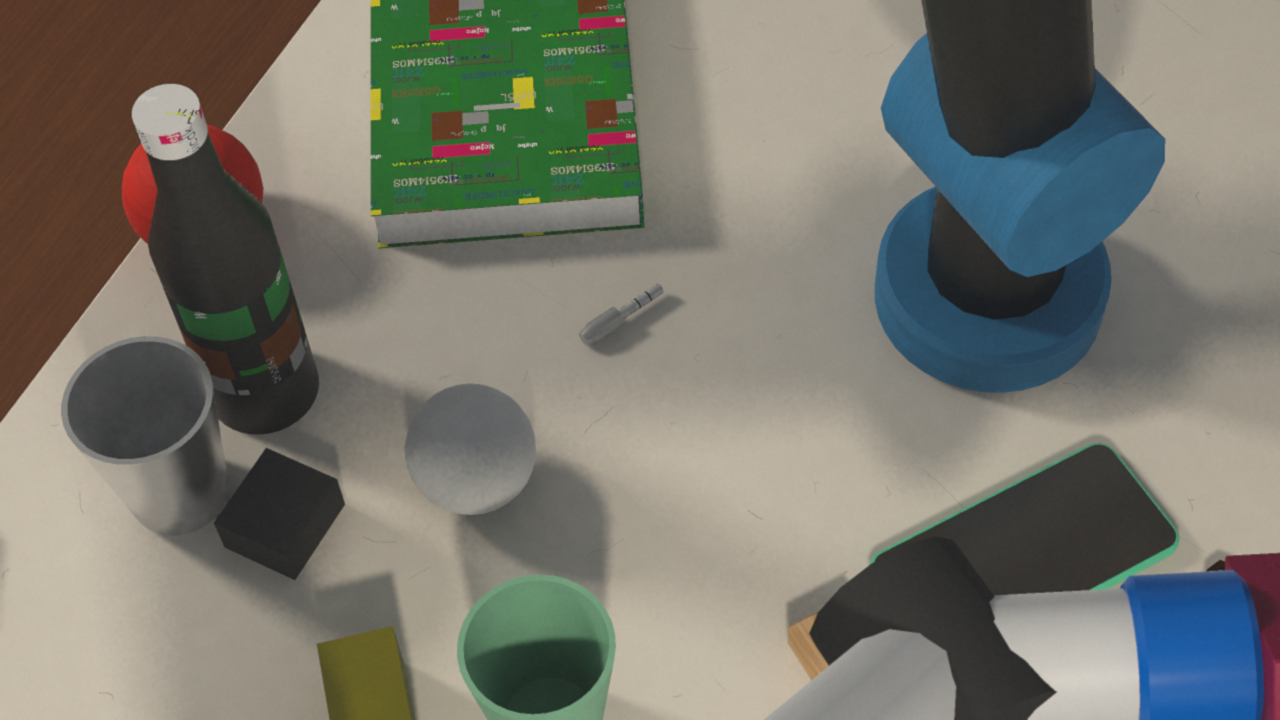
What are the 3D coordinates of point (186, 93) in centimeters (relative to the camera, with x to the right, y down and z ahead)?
(-20.3, -11.9, 89.0)

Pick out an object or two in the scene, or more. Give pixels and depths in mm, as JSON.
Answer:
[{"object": "cup", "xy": [145, 419], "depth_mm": 1028}]

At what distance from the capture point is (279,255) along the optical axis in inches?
38.60

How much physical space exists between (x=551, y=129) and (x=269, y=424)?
0.233m

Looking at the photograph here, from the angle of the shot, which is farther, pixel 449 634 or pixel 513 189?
pixel 513 189

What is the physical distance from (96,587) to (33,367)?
119.1cm

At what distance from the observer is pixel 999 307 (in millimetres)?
1037

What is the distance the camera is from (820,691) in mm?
677

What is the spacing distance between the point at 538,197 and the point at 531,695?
0.939 feet

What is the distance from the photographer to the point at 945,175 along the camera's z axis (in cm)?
96.1

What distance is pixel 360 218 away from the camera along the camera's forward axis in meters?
1.140

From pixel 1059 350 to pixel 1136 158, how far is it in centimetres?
13.2

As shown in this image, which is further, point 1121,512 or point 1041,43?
point 1121,512

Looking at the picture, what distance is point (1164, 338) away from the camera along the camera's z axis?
1.078m

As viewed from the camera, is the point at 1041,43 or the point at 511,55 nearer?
the point at 1041,43

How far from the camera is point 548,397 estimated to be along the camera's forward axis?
107.0 centimetres

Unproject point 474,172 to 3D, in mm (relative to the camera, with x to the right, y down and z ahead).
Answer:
(-93, -105, 1116)

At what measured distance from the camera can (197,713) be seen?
977 millimetres
